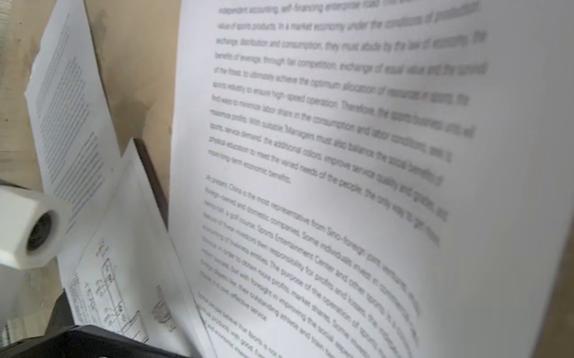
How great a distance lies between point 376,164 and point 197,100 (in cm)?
11.5

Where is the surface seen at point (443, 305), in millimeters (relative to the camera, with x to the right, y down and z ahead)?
(51, 39, 119)

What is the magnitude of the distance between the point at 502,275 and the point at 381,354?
0.177ft

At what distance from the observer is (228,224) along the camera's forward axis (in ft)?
0.640

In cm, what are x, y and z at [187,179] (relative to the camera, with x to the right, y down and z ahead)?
(-5.7, 0.1, 22.1)

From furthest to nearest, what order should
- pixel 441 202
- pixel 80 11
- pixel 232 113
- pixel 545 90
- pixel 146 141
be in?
pixel 80 11 → pixel 146 141 → pixel 232 113 → pixel 441 202 → pixel 545 90

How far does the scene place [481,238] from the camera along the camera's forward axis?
10.9 cm

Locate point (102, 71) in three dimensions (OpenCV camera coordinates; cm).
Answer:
(-14.0, -7.6, 30.0)

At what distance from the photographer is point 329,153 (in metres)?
0.147

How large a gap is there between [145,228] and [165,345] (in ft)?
0.248

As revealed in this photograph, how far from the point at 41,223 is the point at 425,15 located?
187 millimetres

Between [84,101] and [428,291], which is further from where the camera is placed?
[84,101]

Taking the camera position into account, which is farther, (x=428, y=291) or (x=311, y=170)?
(x=311, y=170)

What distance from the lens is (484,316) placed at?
4.33 inches

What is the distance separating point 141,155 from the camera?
26.0cm

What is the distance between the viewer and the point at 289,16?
6.20 inches

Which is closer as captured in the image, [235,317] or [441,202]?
[441,202]

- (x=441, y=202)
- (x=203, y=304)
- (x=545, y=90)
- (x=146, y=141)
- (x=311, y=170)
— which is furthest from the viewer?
(x=146, y=141)

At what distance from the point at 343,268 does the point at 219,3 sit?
13.3cm

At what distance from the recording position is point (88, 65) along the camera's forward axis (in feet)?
1.040

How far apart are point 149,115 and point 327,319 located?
0.170m

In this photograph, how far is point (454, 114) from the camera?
0.369ft

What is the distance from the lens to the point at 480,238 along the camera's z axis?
0.109m
